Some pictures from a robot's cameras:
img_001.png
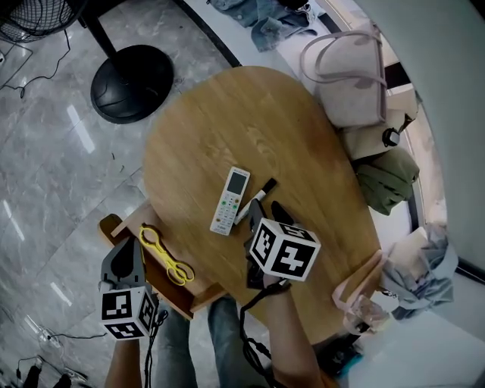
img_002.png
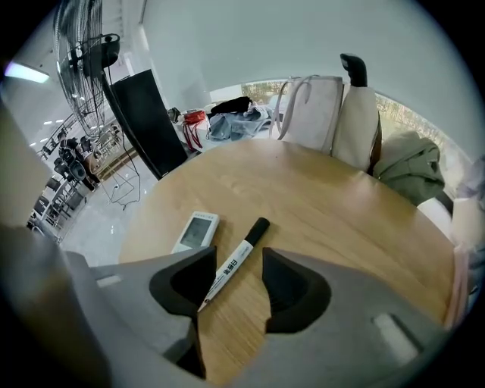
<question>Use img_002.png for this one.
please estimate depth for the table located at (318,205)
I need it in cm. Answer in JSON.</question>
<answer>{"answer_cm": 15.6}</answer>
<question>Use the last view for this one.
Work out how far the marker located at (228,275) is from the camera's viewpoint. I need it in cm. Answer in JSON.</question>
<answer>{"answer_cm": 10.8}</answer>
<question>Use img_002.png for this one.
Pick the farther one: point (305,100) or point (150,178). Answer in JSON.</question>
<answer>{"answer": "point (150,178)"}</answer>
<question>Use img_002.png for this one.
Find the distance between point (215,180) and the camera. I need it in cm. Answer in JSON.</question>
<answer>{"answer_cm": 24.0}</answer>
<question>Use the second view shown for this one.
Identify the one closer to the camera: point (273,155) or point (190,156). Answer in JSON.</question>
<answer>{"answer": "point (273,155)"}</answer>
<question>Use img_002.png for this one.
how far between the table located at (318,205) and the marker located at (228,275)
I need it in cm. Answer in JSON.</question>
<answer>{"answer_cm": 16.0}</answer>
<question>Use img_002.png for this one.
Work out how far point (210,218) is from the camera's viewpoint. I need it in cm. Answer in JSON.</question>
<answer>{"answer_cm": 15.5}</answer>
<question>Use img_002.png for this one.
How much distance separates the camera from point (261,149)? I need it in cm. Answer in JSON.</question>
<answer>{"answer_cm": 29.1}</answer>
